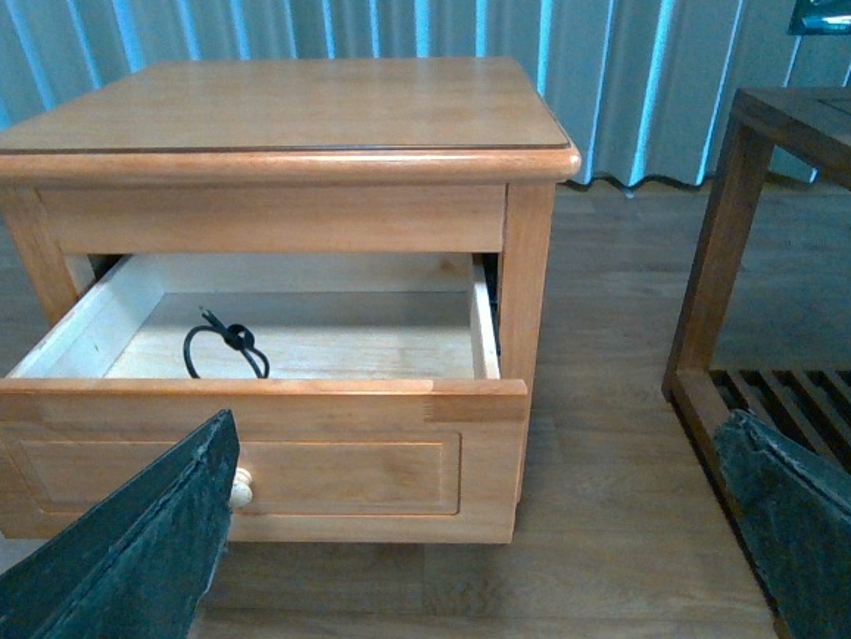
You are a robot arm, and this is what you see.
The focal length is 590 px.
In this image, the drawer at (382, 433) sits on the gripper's left.
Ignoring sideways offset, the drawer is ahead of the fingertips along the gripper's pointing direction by 19.2 centimetres.
